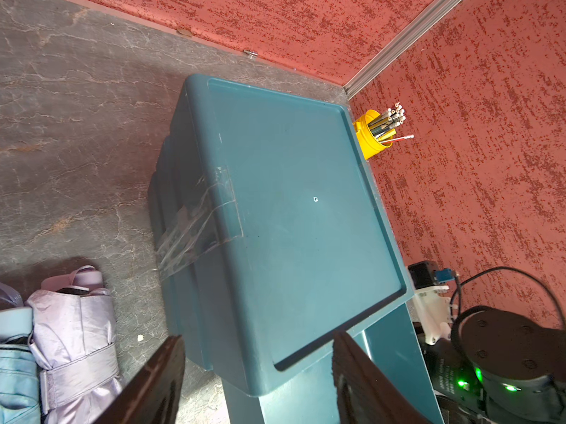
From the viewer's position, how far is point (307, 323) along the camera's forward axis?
16.7 centimetres

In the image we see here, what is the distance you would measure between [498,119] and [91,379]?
32.55 inches

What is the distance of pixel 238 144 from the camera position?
0.175 metres

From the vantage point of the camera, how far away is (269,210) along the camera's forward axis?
6.92 inches

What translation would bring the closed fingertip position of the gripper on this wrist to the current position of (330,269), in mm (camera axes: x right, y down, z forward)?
(47, -7, 101)

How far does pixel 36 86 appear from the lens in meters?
0.285

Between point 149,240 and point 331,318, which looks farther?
point 149,240

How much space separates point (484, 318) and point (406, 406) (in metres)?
0.241

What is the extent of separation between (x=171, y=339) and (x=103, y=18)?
52.2 cm

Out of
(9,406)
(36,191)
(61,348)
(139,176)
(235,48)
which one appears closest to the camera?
(9,406)

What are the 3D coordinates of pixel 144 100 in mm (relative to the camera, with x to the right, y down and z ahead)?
(-231, -173, 371)

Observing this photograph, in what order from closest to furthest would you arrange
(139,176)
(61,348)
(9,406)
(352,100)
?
(9,406), (61,348), (139,176), (352,100)

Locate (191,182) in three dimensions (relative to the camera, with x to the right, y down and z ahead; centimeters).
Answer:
(-7.2, -2.2, 17.8)

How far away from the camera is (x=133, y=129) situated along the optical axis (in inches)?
13.66

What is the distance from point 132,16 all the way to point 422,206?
793 mm

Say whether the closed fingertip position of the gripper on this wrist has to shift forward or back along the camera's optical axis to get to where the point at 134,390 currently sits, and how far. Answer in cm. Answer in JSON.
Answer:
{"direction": "back", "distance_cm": 3.2}

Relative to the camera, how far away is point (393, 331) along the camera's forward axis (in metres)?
0.267

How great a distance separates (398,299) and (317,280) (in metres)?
0.095

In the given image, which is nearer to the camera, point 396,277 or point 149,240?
point 396,277

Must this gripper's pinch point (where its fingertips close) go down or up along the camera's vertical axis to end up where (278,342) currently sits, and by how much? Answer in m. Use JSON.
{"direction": "down", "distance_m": 0.026}

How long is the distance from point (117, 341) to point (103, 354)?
49 millimetres

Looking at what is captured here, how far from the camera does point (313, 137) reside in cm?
23.3

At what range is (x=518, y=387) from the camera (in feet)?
0.674

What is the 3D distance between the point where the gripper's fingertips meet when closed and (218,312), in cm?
7.3

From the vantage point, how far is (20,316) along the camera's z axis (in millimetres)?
186

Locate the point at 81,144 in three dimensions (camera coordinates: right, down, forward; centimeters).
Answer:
(-27.7, -8.8, 29.8)

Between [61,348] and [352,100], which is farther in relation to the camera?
[352,100]
